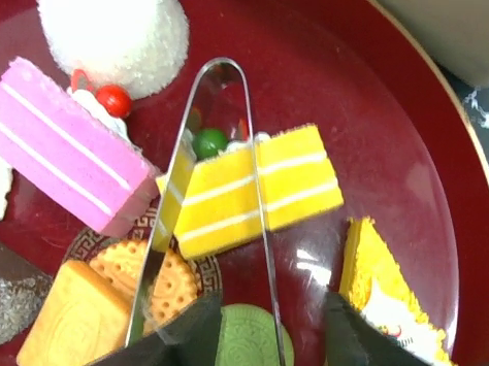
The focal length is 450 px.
Query: how much distance between gripper fingers and the red plate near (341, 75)
Result: Roughly 11.0 centimeters.
